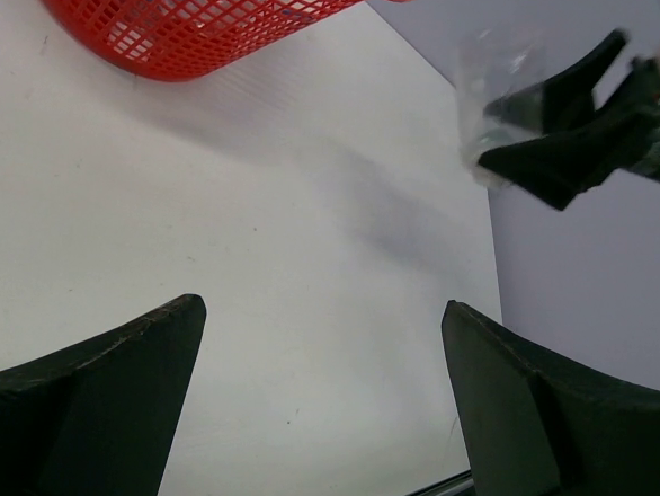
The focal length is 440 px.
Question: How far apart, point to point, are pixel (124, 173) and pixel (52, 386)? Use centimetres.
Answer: 29.9

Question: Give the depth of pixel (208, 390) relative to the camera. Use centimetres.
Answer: 35.7

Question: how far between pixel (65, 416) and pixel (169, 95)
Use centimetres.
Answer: 35.9

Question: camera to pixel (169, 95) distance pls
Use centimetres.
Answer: 38.5

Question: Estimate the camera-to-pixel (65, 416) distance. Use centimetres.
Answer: 7.7

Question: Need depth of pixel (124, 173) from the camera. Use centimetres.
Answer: 34.0

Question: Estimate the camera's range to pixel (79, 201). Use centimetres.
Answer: 31.2

